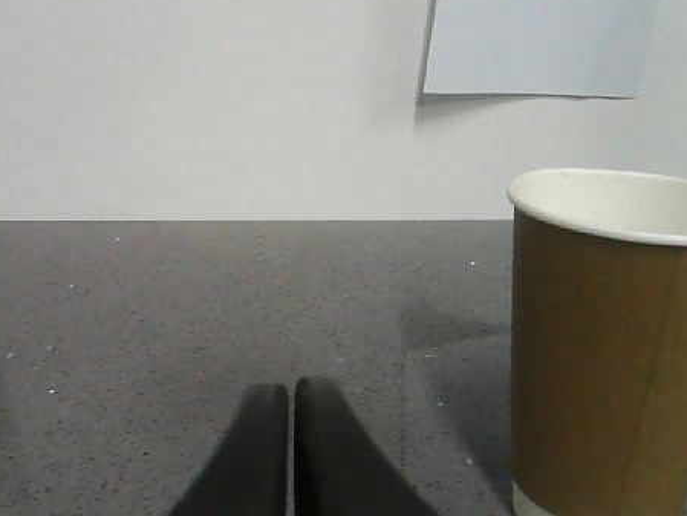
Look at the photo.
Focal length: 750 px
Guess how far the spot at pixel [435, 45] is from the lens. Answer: About 641mm.
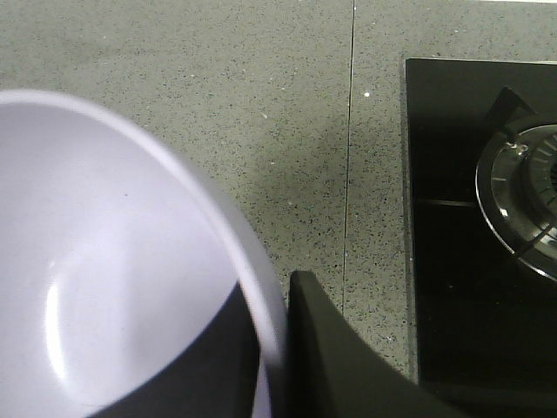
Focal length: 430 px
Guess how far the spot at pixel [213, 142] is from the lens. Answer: About 461mm.
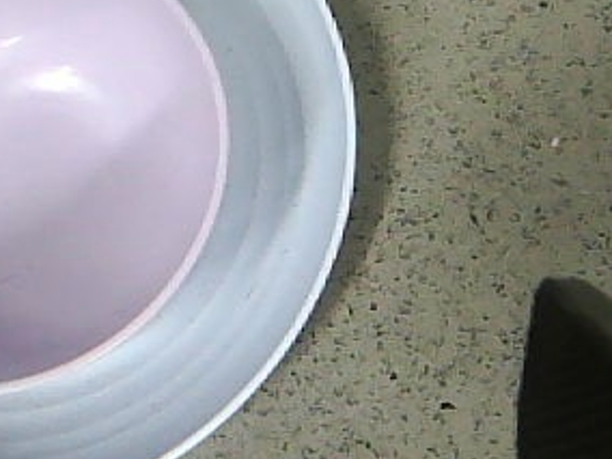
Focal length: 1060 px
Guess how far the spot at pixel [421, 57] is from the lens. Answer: About 365mm.
